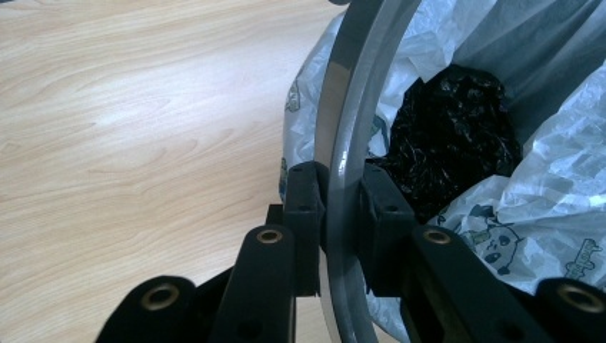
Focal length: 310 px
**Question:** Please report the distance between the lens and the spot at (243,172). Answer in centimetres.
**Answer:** 42.0 centimetres.

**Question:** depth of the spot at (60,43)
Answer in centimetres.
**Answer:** 40.1 centimetres.

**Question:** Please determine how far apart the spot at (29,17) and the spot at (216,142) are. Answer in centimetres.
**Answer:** 28.5 centimetres.

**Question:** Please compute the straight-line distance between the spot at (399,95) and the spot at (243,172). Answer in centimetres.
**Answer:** 24.4 centimetres.

